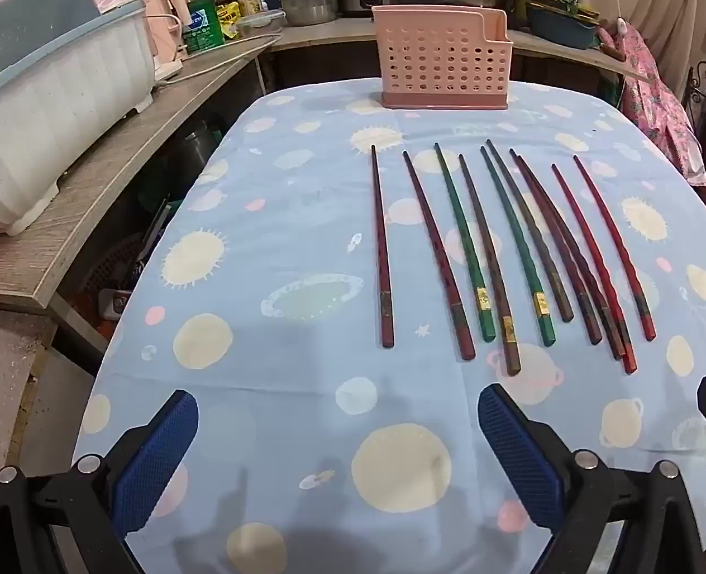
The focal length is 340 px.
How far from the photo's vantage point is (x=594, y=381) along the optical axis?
18.0cm

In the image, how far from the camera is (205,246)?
293mm

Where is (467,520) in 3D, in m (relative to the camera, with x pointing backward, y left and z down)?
(-0.145, -0.063, 0.124)

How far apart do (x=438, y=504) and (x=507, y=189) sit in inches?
10.83

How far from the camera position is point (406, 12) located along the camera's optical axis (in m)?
0.316

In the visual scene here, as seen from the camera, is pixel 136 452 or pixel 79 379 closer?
pixel 136 452

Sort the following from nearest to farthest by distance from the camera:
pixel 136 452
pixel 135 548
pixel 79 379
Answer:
1. pixel 136 452
2. pixel 135 548
3. pixel 79 379

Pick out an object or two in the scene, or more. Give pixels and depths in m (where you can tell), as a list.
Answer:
- wooden counter (71, 205): 0.268 m
- grey-white dish rack (27, 110)
- pink perforated utensil holder (443, 66): 0.374 m
- blue planet-print tablecloth (278, 217): 0.305 m

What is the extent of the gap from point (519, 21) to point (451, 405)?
1.116m

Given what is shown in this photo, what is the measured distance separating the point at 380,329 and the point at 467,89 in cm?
37.5

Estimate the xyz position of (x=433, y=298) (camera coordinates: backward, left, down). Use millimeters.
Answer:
(-235, -56, 8)

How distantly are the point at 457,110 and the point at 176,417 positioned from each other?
18.68 inches

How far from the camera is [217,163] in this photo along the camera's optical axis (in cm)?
38.7

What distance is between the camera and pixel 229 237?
0.973ft

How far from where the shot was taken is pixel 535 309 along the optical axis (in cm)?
21.8

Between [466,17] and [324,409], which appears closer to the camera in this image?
[324,409]

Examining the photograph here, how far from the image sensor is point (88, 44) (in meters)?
0.252

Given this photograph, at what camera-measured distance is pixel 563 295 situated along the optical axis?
0.217 metres
